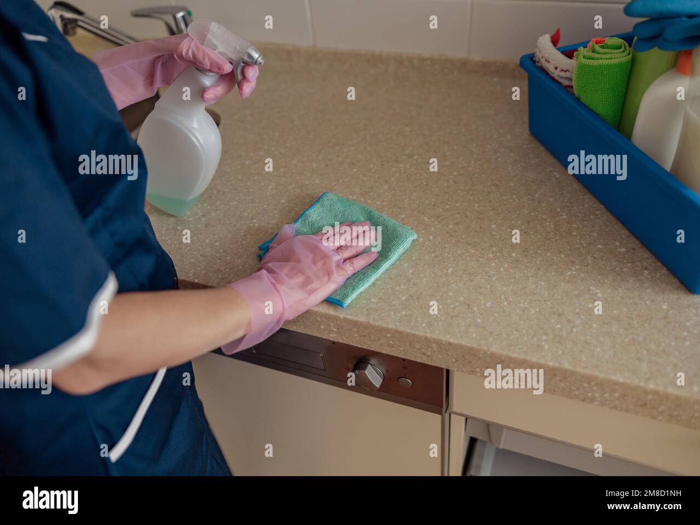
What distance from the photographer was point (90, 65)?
1.92ft

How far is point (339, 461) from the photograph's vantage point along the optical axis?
943mm

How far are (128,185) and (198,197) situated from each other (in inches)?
12.3

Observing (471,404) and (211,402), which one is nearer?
(471,404)

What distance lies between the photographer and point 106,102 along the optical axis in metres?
0.58

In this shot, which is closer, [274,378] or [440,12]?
[274,378]

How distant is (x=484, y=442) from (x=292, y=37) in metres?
0.92

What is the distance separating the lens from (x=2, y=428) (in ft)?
2.06

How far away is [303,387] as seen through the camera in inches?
33.6

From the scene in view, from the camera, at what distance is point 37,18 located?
56 centimetres

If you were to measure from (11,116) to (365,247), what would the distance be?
43 cm

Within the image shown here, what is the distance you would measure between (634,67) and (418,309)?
0.43 meters

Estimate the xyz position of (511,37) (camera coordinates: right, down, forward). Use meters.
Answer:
(0.30, -0.42, 1.05)

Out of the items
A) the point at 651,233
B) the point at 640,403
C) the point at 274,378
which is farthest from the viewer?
the point at 274,378

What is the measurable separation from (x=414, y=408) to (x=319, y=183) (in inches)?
15.1

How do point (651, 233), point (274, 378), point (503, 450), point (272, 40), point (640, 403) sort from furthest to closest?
point (272, 40)
point (503, 450)
point (274, 378)
point (651, 233)
point (640, 403)

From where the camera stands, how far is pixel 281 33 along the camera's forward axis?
1223 millimetres

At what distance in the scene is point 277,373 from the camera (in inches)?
33.8

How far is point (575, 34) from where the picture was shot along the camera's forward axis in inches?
38.9

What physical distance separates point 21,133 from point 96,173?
0.33 feet

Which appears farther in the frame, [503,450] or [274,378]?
[503,450]

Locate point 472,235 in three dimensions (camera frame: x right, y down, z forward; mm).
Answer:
(170, -37, 770)

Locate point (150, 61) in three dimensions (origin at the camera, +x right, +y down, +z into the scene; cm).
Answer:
(-29, -29, 81)
